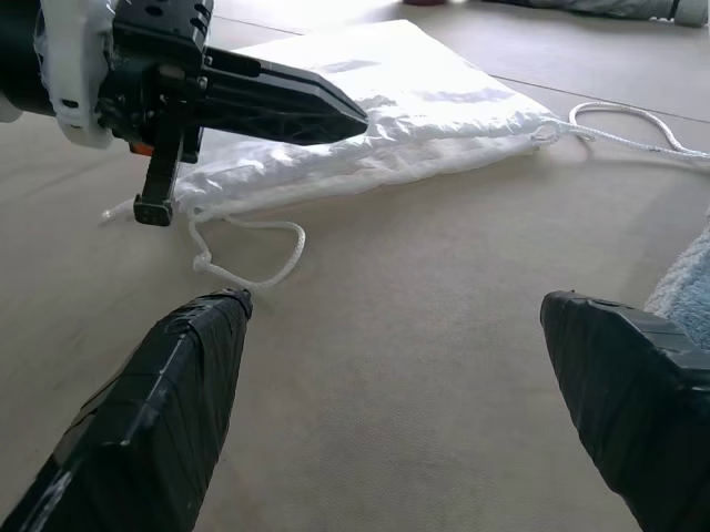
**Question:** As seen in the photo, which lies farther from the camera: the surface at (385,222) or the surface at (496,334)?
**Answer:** surface at (385,222)

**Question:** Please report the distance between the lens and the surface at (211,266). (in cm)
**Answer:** 18

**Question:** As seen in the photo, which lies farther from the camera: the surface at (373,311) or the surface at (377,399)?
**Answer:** surface at (373,311)

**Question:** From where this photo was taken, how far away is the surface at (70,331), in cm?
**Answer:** 16

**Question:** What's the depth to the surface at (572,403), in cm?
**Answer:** 9

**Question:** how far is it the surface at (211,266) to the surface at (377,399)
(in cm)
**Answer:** 9

